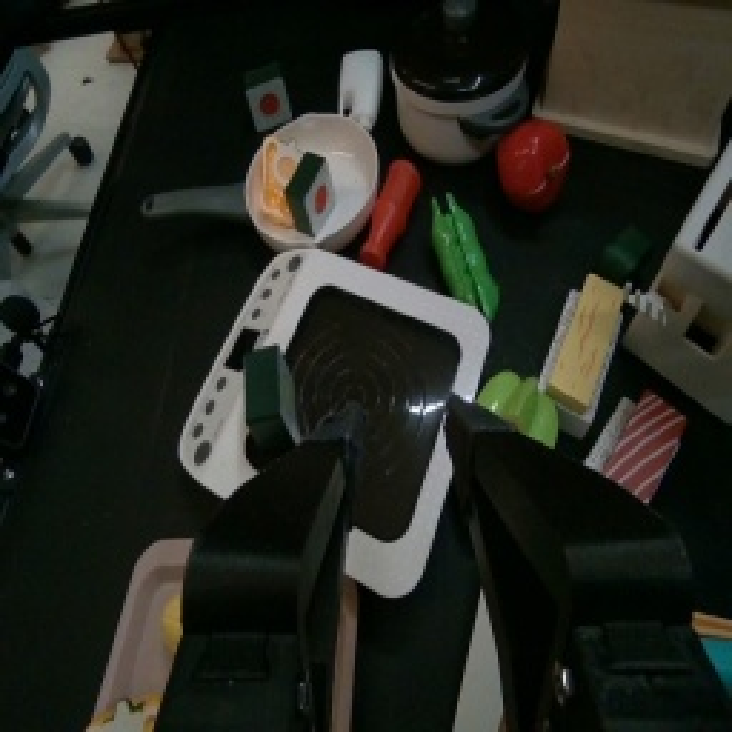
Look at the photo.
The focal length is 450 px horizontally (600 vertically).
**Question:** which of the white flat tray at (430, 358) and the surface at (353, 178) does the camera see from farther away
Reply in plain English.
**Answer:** My answer is the surface at (353, 178).

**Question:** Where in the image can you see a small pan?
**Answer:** (355, 172)

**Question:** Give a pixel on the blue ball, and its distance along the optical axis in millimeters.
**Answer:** I can't see the blue ball here.

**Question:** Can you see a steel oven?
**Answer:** no

